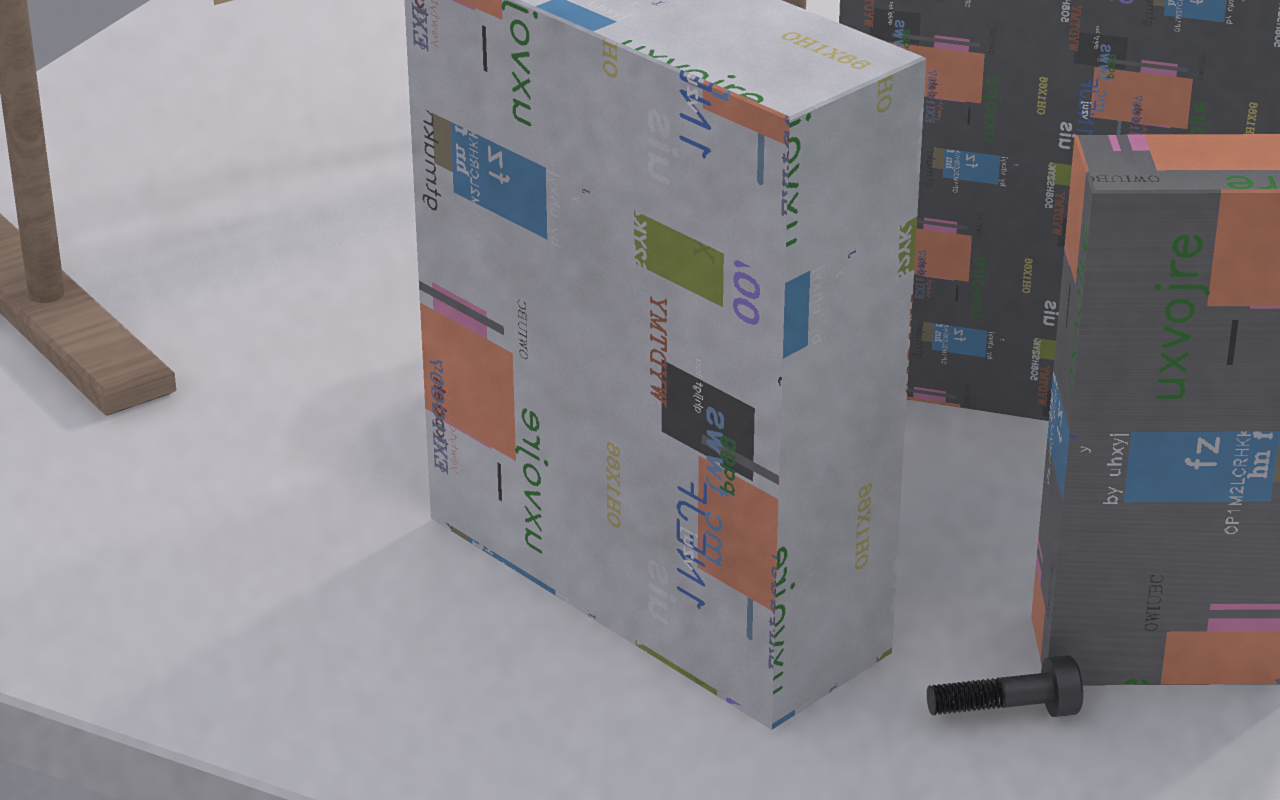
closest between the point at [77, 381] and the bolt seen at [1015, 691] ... The bolt seen at [1015, 691].
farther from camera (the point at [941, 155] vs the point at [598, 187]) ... The point at [941, 155].
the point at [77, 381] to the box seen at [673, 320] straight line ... 31.0 centimetres.
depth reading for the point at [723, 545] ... 85.8 centimetres.
